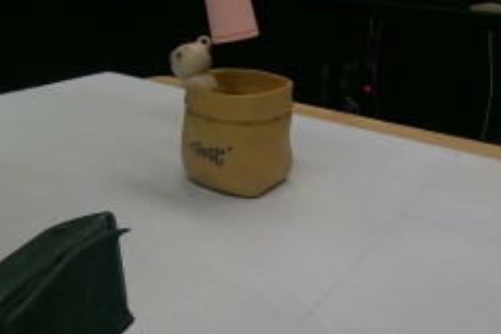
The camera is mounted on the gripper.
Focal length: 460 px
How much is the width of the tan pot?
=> 7.6 cm
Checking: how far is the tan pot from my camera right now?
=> 31.2 cm
